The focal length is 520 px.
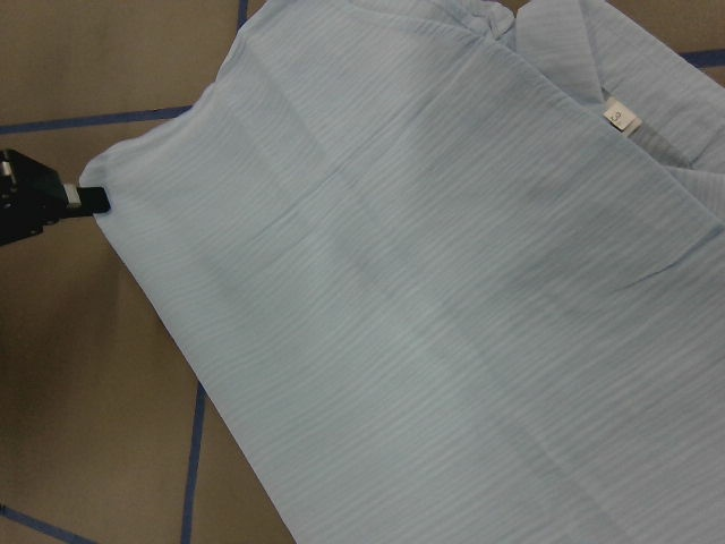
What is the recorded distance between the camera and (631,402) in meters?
0.30

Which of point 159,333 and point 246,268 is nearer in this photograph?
point 246,268

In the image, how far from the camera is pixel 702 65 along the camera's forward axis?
0.996ft

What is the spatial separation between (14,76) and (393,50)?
0.46 metres

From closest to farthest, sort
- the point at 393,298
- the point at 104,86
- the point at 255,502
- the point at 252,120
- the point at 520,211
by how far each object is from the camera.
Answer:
the point at 520,211 → the point at 393,298 → the point at 255,502 → the point at 252,120 → the point at 104,86

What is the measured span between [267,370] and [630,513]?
25.6cm

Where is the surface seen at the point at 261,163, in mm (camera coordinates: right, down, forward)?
(-83, -86, 424)

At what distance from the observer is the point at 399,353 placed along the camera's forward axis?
36.2 cm

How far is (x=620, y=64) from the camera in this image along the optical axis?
320 mm

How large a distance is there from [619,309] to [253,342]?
26.0 centimetres

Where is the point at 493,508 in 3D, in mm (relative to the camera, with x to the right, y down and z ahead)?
(81, 149, 327)

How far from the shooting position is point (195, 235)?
1.458 feet

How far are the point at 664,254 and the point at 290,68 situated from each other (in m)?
0.30

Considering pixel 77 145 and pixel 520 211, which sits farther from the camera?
pixel 77 145

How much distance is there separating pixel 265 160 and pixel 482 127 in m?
0.17

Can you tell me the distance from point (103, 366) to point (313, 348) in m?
0.21

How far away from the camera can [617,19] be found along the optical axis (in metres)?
0.32

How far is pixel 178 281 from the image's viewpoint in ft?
1.46

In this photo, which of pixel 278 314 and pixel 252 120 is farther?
pixel 252 120

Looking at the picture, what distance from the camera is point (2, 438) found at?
0.52m

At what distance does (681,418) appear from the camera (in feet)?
0.96

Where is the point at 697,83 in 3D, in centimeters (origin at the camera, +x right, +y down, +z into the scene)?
(19.4, -10.9, 30.4)

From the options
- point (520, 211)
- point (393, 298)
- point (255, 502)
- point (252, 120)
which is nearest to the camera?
point (520, 211)
